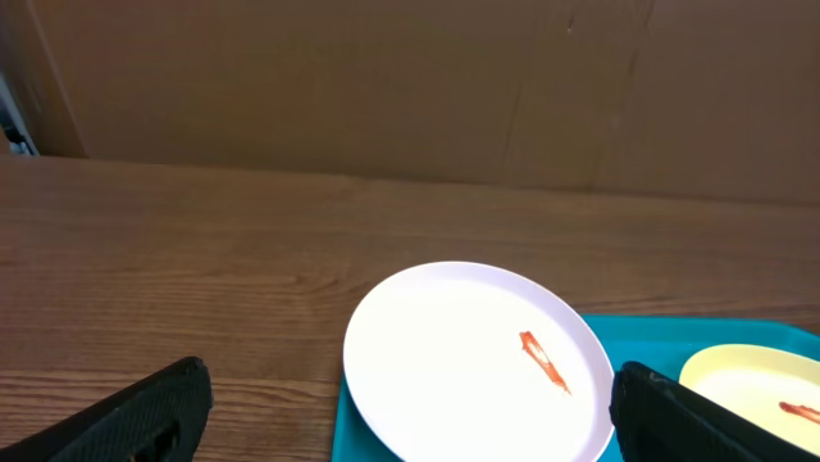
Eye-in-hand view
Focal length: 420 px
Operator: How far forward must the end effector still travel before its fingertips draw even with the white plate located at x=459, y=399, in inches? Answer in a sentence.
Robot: Counting only the direction the gripper points, the white plate located at x=459, y=399 is ahead of the jaw tips by 5.2in.
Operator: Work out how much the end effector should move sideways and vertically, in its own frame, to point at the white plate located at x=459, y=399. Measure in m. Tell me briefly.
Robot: Shift 0.033m right and 0.153m down.
